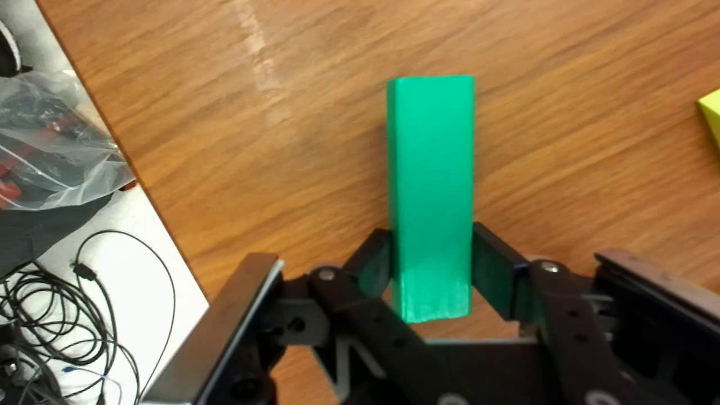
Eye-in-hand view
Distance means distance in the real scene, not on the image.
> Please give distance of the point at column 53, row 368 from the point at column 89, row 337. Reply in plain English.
0.140 meters or so.
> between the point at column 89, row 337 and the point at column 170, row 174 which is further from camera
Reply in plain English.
It would be the point at column 89, row 337.
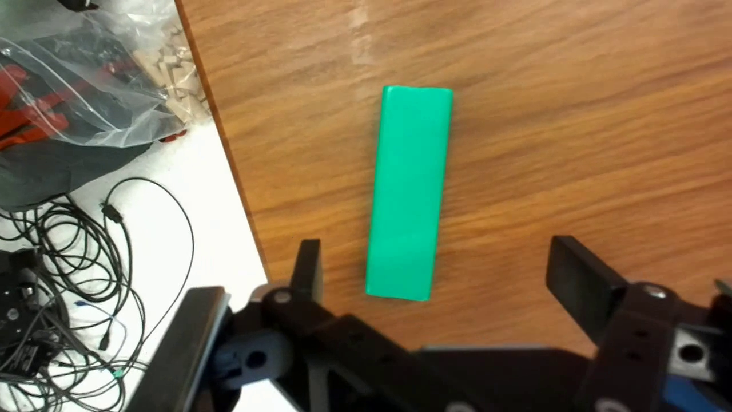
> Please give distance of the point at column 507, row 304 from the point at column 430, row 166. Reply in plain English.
0.083 meters or so.
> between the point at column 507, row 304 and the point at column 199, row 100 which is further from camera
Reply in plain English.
It would be the point at column 199, row 100.
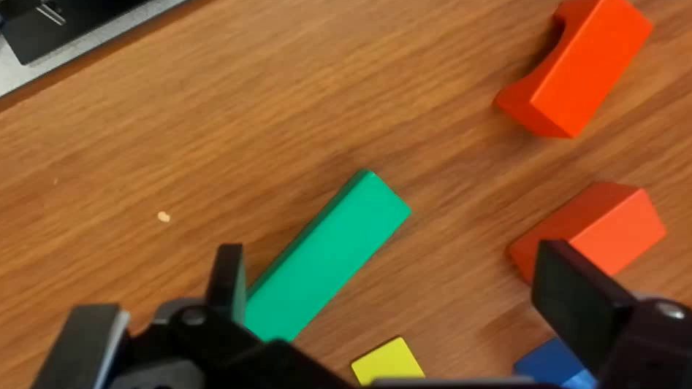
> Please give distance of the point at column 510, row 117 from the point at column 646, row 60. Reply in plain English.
0.082 meters or so.
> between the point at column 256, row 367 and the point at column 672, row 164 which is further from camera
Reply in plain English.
It would be the point at column 672, row 164.
